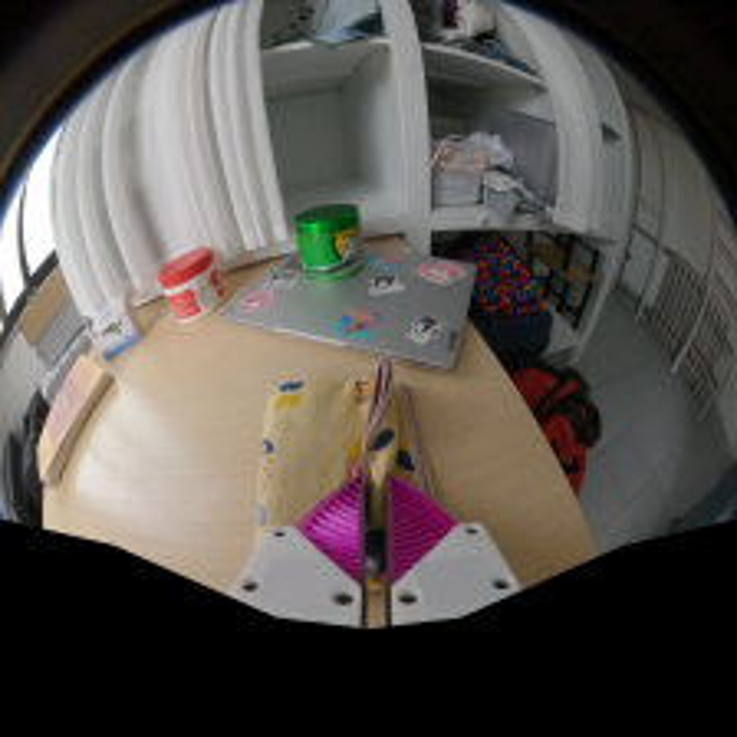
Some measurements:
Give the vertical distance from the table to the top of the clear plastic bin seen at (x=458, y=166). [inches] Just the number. 7.3
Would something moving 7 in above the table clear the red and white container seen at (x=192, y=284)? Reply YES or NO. YES
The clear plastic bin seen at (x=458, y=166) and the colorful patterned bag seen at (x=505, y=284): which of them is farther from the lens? colorful patterned bag
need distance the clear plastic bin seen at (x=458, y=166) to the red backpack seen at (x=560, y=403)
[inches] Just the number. 33.8
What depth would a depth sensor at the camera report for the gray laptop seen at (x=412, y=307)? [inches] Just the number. 12.6
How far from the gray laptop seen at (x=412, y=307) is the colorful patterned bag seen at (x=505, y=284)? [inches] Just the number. 20.0
